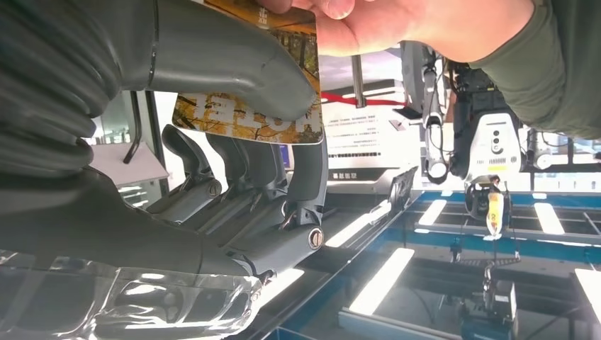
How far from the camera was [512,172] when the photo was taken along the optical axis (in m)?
1.41

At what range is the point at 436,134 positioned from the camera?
5.207 ft

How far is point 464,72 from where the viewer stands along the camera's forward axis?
1.51m

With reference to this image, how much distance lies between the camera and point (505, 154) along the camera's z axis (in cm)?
142.4
